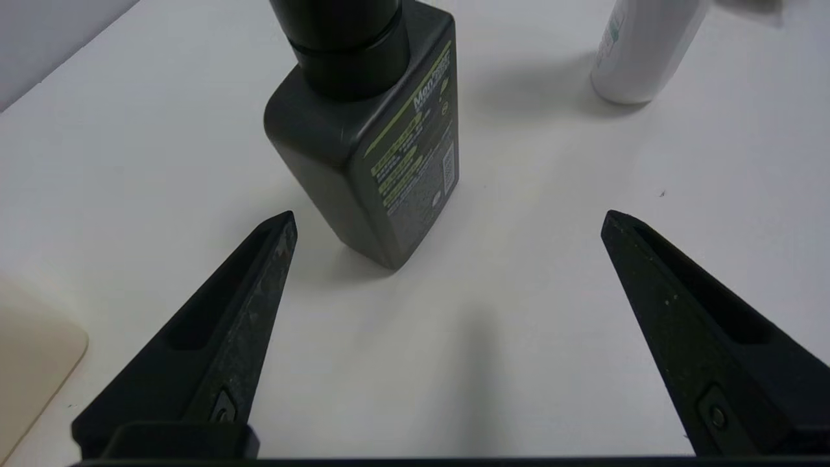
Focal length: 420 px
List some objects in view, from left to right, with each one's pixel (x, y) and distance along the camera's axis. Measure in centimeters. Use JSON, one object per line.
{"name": "beige plastic object", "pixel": [39, 347], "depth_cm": 19.0}
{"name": "black plastic bottle", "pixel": [365, 120], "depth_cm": 11.7}
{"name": "white bottle", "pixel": [644, 42], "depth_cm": 19.1}

